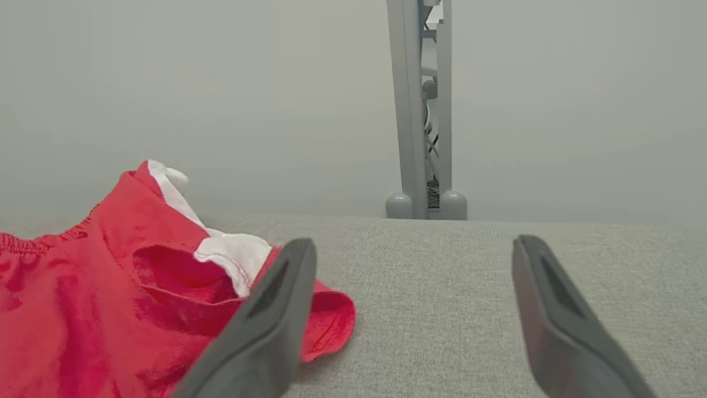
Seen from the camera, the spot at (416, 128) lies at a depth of 25 inches.
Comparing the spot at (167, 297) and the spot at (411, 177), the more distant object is the spot at (411, 177).
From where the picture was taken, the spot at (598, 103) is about 22 inches away.
